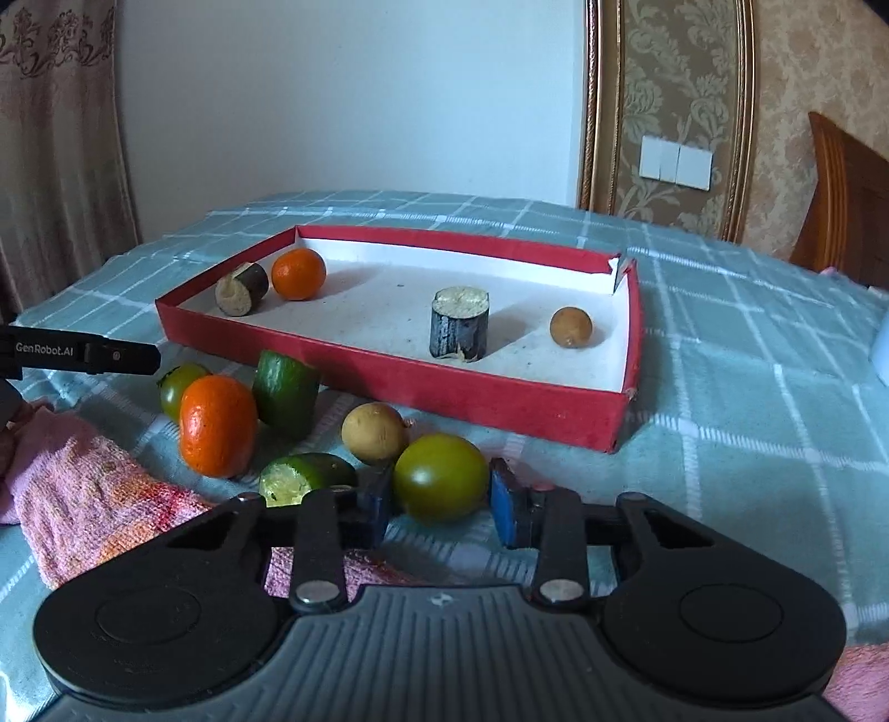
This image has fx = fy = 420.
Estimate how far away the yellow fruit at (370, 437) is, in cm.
17.2
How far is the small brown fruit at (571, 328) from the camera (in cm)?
26.0
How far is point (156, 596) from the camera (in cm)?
4.6
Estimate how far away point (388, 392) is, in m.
0.203
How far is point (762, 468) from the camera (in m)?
0.163
